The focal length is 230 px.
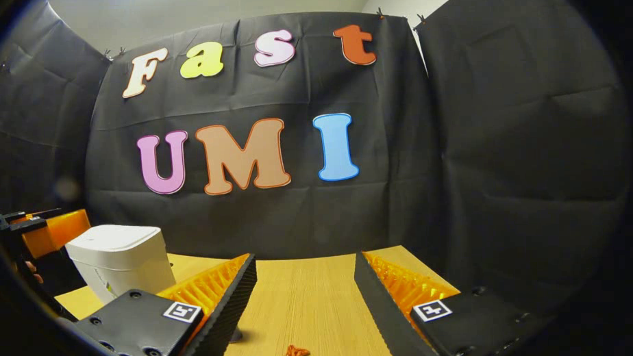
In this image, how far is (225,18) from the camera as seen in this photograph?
144.7 cm

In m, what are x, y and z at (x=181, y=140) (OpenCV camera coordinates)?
(-0.578, -0.186, 0.831)

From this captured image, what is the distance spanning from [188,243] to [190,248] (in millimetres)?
27

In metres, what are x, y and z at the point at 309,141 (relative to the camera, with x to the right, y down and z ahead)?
(-0.026, -0.163, 0.867)

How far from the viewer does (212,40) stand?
0.861 meters

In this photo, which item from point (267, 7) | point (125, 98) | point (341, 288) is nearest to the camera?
point (341, 288)

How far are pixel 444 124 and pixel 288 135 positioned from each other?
27.03 inches

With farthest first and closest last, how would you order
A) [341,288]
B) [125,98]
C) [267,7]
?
[267,7] → [125,98] → [341,288]

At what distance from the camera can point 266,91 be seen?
0.863 metres

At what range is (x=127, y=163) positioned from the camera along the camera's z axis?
759 millimetres

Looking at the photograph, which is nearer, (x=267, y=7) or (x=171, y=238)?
(x=171, y=238)

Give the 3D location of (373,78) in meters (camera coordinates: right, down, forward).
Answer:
(0.256, -0.497, 0.887)

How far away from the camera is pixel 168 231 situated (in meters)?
0.831

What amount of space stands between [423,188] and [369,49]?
77.3 cm

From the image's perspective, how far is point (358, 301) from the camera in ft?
1.674

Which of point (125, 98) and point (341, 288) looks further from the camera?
point (125, 98)

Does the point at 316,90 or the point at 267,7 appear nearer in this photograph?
the point at 316,90

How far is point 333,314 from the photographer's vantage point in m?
0.459

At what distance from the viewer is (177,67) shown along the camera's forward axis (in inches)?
32.71

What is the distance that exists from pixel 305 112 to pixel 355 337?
2.828ft

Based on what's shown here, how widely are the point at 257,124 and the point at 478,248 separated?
1.089 metres

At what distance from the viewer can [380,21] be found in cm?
90.5

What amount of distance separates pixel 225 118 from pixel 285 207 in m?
0.487
